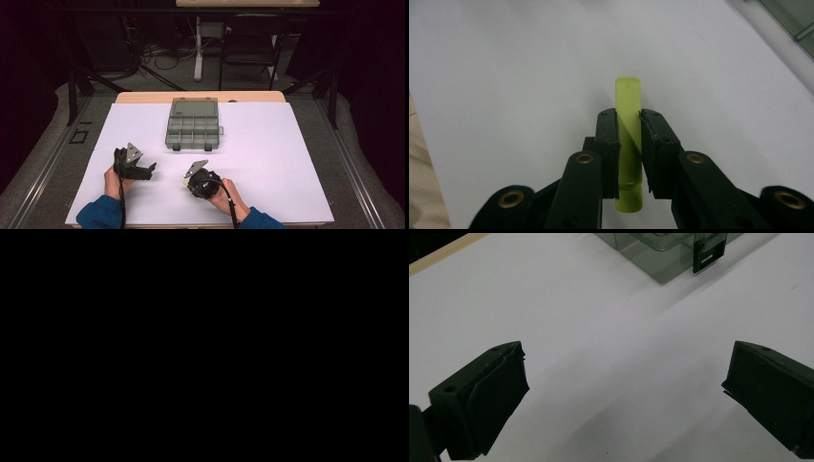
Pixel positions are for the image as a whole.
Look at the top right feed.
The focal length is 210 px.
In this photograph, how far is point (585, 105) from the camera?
0.137 m

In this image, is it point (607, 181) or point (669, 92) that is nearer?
point (607, 181)

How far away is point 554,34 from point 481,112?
75 millimetres

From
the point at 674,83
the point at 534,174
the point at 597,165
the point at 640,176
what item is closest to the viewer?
the point at 597,165

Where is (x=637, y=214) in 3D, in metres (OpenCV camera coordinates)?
(0.014, 0.057, 0.116)

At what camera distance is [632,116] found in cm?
10.1

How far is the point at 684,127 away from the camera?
13.4 cm

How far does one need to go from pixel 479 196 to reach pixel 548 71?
3.47 inches

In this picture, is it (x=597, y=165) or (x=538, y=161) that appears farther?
(x=538, y=161)

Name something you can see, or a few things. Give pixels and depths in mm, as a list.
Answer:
- yellow-green strip [629, 102]: 104 mm

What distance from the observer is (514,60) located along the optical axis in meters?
0.146

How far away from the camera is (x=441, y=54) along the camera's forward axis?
0.146 metres

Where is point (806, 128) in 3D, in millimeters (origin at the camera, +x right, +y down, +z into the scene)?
(129, 9, 136)

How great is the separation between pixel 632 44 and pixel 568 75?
0.052 meters

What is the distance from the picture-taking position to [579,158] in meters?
0.071

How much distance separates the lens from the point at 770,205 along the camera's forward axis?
0.183 ft

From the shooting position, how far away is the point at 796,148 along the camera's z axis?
132mm

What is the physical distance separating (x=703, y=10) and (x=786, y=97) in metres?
0.089
